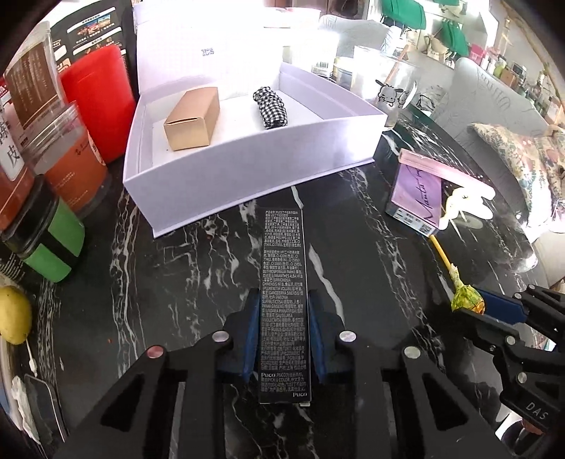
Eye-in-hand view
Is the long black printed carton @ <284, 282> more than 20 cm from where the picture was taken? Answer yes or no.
No
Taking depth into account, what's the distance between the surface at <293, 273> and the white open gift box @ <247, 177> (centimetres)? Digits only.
8.0
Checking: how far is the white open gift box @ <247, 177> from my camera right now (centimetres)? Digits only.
15.3
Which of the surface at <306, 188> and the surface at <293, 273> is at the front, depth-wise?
surface at <293, 273>
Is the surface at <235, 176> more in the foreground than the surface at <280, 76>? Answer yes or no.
Yes
